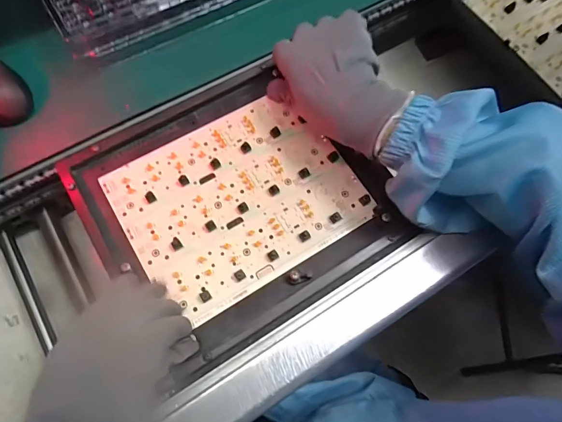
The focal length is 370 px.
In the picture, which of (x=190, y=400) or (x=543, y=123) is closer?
(x=543, y=123)

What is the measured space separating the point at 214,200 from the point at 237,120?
0.091 meters

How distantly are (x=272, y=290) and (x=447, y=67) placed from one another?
0.423 meters

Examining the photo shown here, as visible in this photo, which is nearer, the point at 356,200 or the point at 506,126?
the point at 506,126

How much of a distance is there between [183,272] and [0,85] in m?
0.249

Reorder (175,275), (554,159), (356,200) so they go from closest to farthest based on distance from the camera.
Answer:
1. (554,159)
2. (175,275)
3. (356,200)

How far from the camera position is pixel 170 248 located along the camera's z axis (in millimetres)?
336

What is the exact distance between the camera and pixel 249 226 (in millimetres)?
350

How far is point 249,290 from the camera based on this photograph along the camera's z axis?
331 mm

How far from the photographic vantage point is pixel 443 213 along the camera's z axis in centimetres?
33.2

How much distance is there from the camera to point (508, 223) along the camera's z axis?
29.1 centimetres

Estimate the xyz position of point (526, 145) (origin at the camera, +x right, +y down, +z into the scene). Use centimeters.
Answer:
(16.7, -4.5, 26.2)

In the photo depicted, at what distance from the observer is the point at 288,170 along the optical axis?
370 millimetres

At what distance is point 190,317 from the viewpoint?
12.45 inches

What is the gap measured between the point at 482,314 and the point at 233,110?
841 mm

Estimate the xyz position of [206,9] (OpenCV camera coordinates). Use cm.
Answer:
(-8.1, -21.7, 40.0)

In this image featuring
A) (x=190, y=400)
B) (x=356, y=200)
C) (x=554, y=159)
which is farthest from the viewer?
(x=356, y=200)

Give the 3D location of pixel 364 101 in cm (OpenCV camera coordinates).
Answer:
(6.6, -8.7, 30.0)

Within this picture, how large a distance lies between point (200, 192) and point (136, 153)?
0.075 meters

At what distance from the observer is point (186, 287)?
0.327 m

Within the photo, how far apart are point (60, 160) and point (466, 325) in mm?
1004

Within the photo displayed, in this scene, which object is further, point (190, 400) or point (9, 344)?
point (9, 344)

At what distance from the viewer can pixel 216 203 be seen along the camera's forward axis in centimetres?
35.3
